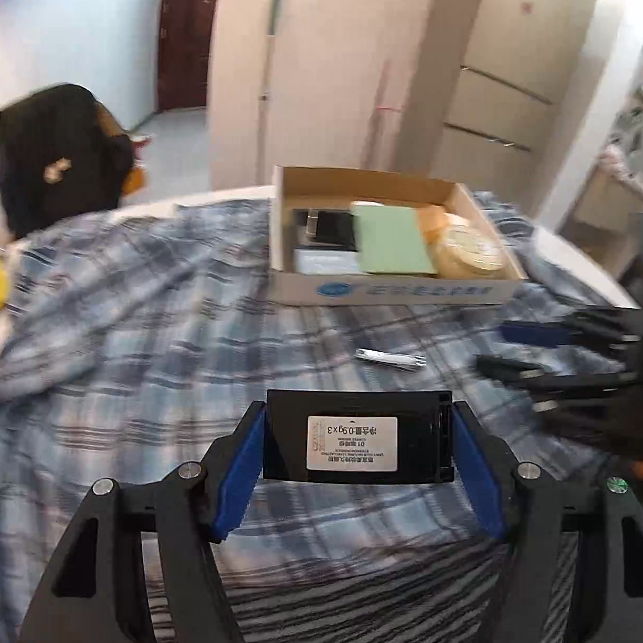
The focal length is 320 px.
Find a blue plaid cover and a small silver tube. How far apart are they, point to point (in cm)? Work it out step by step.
Blue plaid cover: at (148, 304), depth ≈ 23.9 cm
Small silver tube: at (390, 359), depth ≈ 24.7 cm
Offset in the image plane ≈ 21.3 cm
Depth offset = 24.7 − 23.9 = 0.8 cm
Straight-line distance = √(offset in the image plane² + depth offset²) = √(21.3² + 0.8²) = 21.3 cm
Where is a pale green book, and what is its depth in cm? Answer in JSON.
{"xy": [394, 240], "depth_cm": 31.0}
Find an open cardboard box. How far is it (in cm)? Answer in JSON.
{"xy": [390, 288], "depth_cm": 27.2}
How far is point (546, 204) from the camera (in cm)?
148.4
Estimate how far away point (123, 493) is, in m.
0.060
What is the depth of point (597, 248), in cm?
218.7
